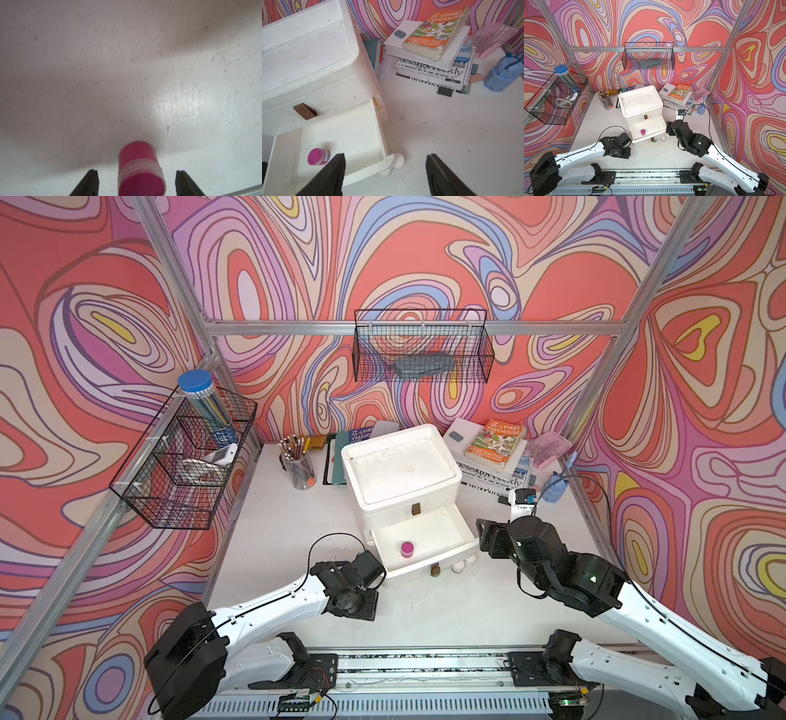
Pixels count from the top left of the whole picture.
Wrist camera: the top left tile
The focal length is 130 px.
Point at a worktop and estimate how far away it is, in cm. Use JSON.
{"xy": [136, 71], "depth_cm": 9.4}
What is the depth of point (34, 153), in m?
0.103
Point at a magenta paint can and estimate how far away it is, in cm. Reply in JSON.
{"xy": [140, 177], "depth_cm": 8.4}
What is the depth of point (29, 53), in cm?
8.2
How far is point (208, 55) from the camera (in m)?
0.097
